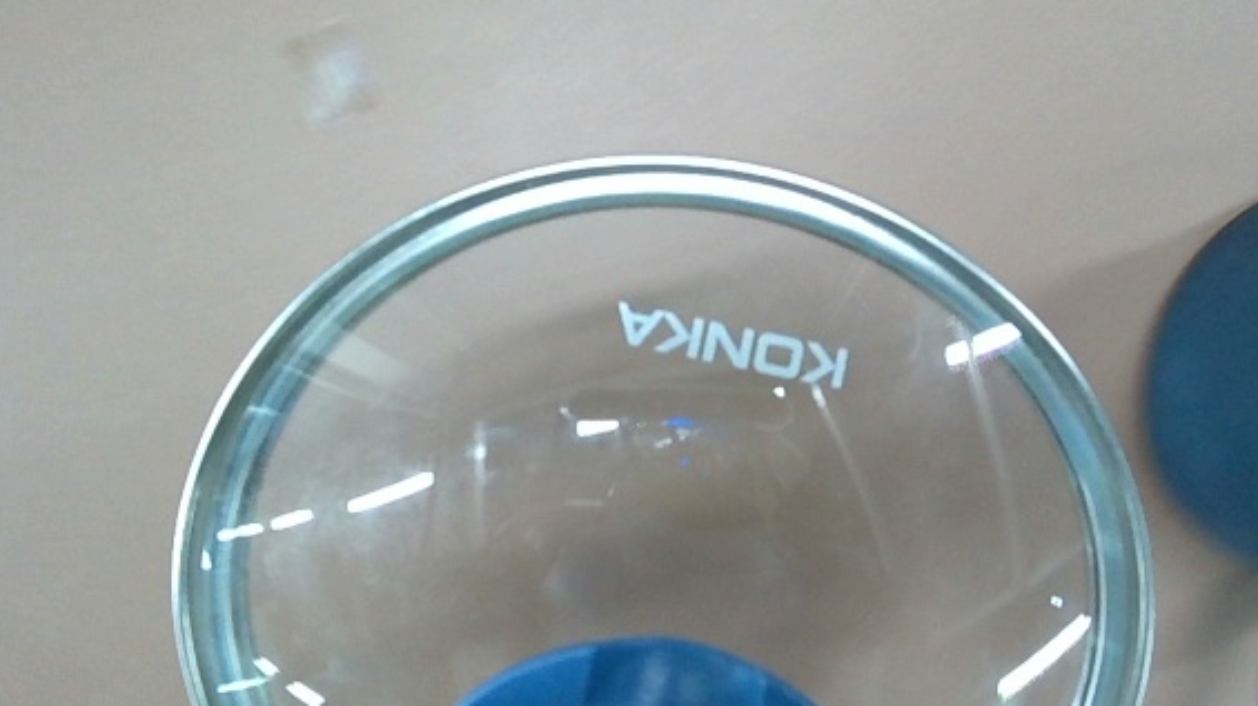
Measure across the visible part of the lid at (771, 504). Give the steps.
True size ≈ 19.3 cm
Endpoints: (186, 496), (1139, 510)
Size in pixels = sqrt((1139 - 186)^2 + (510 - 496)^2) = 953 px
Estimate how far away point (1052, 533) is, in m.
0.28
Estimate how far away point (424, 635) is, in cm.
28.6
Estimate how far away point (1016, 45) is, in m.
0.30
